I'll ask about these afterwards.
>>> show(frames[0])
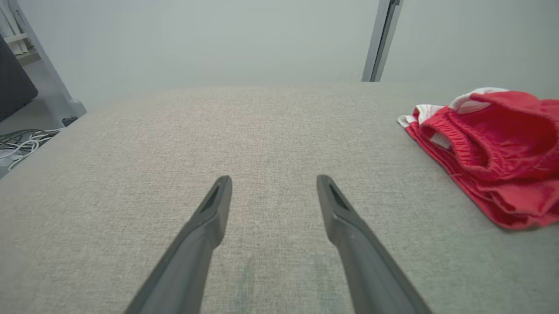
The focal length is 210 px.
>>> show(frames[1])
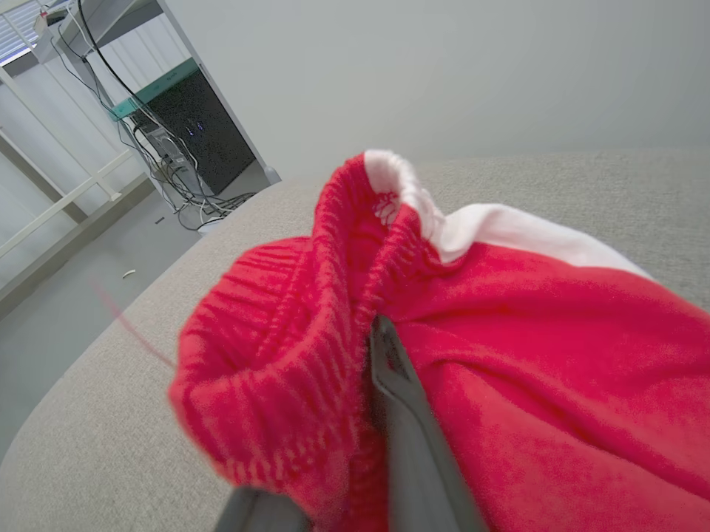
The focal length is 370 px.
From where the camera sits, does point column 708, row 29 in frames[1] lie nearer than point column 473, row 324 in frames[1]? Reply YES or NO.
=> NO
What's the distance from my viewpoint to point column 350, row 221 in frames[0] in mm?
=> About 73 millimetres.
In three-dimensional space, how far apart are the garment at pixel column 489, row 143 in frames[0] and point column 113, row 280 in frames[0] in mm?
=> Around 302 millimetres.
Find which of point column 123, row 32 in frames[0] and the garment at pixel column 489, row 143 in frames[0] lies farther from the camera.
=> That would be point column 123, row 32 in frames[0].
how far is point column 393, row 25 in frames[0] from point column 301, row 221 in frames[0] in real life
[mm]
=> Approximately 632 millimetres.
